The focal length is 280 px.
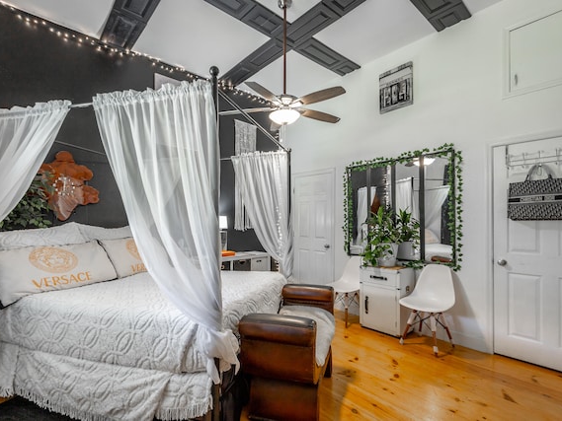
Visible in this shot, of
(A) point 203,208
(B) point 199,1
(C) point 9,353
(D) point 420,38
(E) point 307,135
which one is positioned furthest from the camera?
(E) point 307,135

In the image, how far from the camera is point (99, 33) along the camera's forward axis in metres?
3.12

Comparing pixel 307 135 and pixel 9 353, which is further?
pixel 307 135

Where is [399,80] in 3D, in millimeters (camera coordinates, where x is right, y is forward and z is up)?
(1508, 3629, 1659)

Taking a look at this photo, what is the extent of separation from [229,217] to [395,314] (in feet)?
8.82

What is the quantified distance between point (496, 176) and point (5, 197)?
4.33 m

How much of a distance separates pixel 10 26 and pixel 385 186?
432cm

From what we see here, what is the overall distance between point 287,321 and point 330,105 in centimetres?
367

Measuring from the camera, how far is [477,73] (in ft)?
9.91

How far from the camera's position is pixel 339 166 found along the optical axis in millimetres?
4321

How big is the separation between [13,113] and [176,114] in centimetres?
154

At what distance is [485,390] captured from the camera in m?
2.23

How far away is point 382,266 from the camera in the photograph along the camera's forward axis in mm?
3434

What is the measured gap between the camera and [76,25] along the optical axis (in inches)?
117

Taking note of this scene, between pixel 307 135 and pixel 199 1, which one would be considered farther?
pixel 307 135

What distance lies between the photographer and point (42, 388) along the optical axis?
6.10 feet

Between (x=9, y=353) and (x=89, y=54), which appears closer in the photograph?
(x=9, y=353)

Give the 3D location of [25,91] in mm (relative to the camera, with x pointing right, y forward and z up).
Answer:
(-2467, 2729, 1152)

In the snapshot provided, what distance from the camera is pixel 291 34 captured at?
325cm

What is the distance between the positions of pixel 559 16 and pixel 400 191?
2085 mm

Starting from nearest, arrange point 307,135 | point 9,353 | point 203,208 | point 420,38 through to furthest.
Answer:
point 203,208 < point 9,353 < point 420,38 < point 307,135

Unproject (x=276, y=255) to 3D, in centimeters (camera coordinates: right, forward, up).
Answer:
(-6, 355, -57)

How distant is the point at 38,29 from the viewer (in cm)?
281
